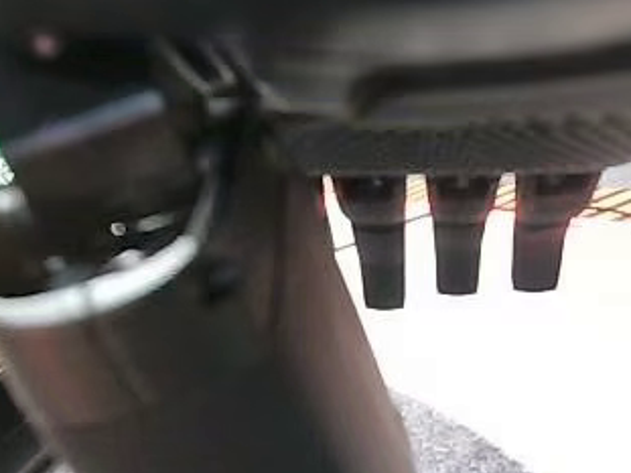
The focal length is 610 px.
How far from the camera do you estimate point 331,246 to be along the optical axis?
73 millimetres

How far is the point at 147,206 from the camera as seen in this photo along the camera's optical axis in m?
0.06

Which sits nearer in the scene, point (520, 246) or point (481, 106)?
point (481, 106)

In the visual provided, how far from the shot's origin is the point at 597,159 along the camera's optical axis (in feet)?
0.22

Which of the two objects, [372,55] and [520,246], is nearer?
[372,55]

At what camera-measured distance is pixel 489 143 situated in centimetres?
6.3

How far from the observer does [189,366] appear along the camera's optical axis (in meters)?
0.06

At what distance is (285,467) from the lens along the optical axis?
0.220ft

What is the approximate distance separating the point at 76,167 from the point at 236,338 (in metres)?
0.02

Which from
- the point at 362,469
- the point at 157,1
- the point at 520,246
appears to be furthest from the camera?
the point at 520,246

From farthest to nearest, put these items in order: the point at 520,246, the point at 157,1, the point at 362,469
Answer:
the point at 520,246 → the point at 362,469 → the point at 157,1

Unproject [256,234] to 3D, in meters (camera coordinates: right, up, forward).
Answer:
(-0.006, 0.000, 0.063)

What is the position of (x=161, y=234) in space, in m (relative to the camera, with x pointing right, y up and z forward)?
(-0.014, 0.000, 0.061)

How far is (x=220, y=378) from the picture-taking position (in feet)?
0.20

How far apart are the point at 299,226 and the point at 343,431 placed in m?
0.03

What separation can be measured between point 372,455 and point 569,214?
0.06 m

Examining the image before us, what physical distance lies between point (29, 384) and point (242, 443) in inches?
0.84

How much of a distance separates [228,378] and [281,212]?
0.02 meters

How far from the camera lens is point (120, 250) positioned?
0.06 meters

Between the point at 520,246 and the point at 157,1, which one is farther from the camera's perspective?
the point at 520,246

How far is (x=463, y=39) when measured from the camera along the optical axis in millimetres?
51

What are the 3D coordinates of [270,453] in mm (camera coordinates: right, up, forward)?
(-5, -24, 66)

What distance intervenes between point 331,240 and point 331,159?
0.037 feet
